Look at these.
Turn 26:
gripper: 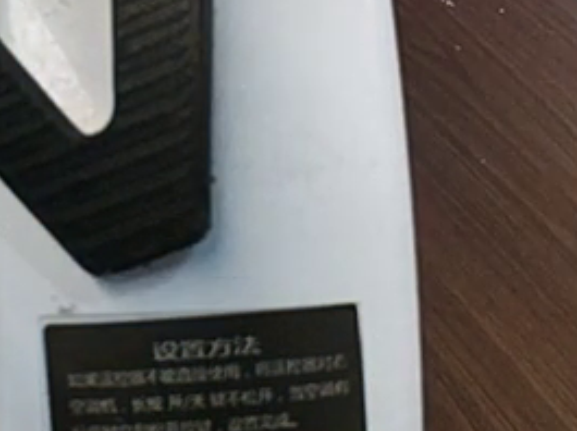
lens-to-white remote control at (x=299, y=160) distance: 8.7 cm
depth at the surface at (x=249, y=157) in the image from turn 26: 8.7 cm
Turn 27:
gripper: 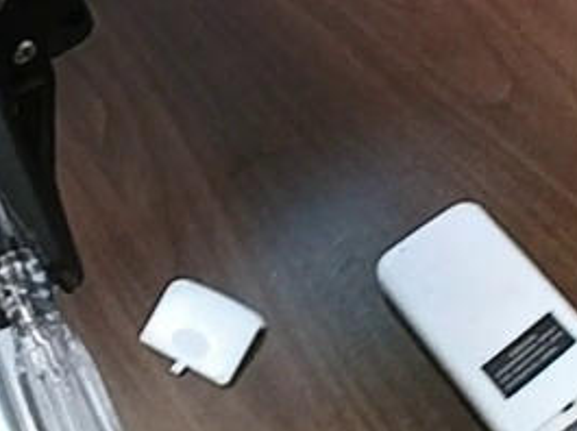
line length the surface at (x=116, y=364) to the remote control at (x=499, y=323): 16.9 cm
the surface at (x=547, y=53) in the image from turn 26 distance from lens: 50.8 cm
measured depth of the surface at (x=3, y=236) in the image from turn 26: 8.3 cm
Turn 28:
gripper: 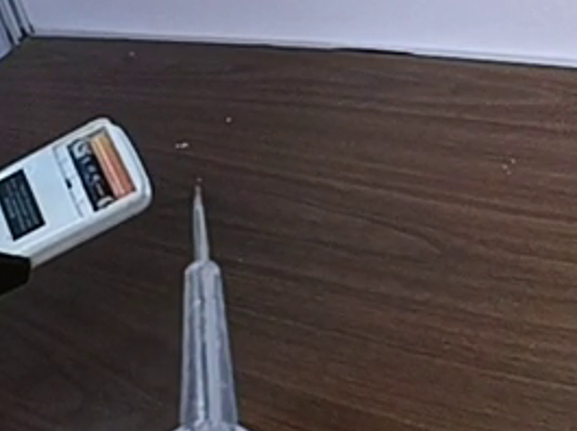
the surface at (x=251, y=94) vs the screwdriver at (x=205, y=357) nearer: the screwdriver at (x=205, y=357)
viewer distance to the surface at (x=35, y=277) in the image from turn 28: 53.8 cm
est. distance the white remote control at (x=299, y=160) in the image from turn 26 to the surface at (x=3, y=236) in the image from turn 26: 3.6 cm
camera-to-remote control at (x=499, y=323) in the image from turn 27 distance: 28.5 cm
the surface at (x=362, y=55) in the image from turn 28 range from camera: 70.0 cm
